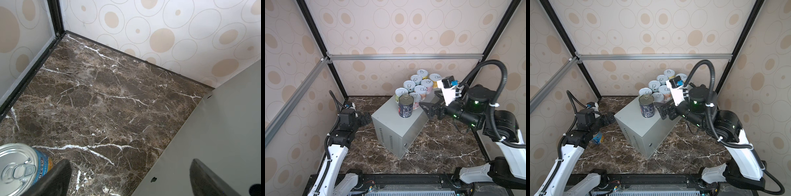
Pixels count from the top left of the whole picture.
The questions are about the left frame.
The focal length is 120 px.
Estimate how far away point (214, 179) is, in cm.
7.1
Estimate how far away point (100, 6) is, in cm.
44.8
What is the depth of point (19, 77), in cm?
40.9
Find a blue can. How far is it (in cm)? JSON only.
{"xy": [2, 174], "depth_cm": 18.8}
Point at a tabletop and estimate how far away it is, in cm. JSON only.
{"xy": [98, 102], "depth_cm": 40.8}
